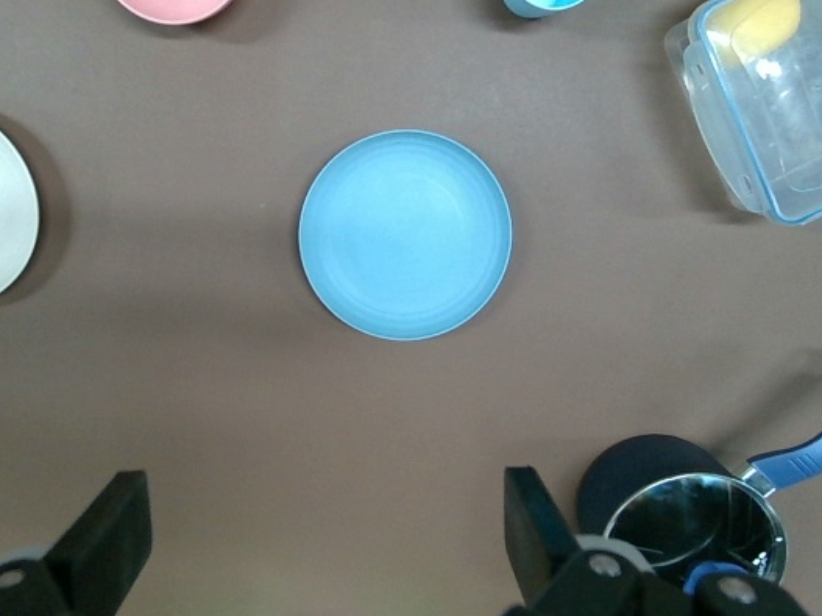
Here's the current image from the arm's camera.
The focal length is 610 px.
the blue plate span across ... 201 mm
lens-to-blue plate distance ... 584 mm
